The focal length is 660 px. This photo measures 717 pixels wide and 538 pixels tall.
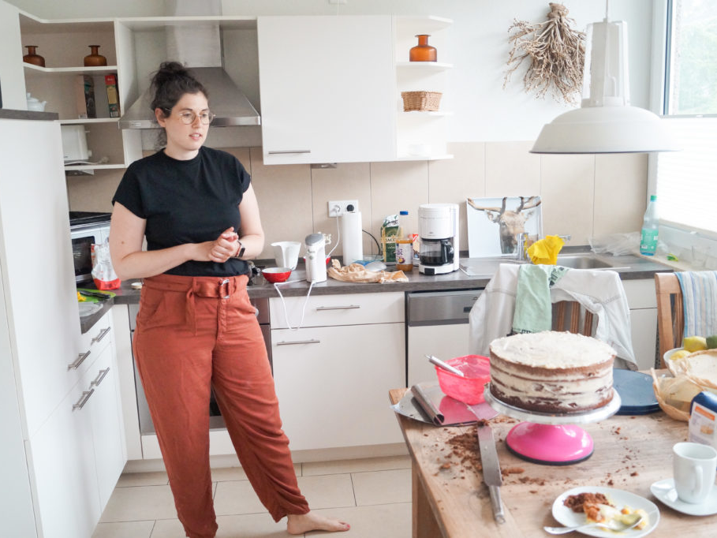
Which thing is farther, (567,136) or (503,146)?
(503,146)

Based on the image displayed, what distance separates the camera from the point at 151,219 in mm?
2090

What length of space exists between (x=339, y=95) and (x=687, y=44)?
160 cm

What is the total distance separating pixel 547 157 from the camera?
10.9 ft

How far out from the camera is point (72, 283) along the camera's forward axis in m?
2.20

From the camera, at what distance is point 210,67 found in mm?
2936

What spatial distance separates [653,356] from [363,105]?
169 cm

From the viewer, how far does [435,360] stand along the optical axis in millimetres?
1553

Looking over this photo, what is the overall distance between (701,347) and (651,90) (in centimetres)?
196

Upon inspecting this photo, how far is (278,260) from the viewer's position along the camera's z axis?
290 centimetres

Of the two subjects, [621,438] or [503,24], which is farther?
[503,24]

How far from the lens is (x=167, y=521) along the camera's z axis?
255 cm

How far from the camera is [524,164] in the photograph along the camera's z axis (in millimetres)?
3296

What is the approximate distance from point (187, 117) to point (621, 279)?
1928 mm

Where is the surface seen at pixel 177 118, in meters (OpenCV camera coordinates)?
(-0.55, -0.46, 2.03)

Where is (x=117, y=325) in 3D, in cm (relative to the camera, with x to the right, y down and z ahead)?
(-98, 23, 271)

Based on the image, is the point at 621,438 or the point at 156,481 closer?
the point at 621,438

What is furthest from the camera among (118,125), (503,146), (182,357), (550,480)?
(503,146)

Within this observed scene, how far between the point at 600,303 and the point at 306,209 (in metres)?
1.60

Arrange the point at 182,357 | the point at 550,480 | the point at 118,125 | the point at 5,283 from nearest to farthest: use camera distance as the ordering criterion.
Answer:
the point at 550,480 < the point at 5,283 < the point at 182,357 < the point at 118,125

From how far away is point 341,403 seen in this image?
9.35 ft

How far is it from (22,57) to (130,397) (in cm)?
146

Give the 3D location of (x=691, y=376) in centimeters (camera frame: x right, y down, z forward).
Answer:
(76, 24, 149)
